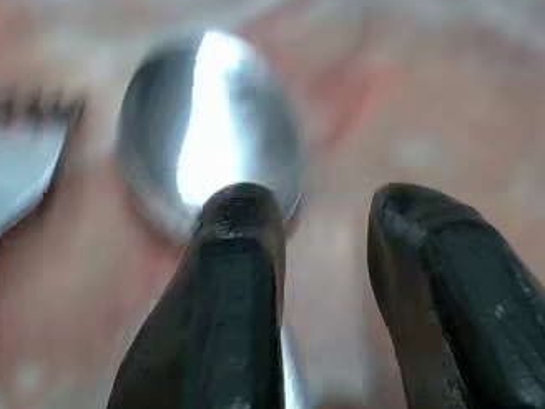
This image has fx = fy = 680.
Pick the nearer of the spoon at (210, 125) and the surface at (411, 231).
The surface at (411, 231) is in front.

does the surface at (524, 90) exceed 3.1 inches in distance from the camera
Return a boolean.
true

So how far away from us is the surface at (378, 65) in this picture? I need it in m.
Its depth is about 0.190 meters.

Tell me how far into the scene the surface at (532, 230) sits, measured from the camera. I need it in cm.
That's 14.7 centimeters.

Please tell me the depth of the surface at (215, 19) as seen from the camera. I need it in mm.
About 202 millimeters.

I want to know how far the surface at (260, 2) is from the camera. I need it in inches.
It's 8.4 inches away.

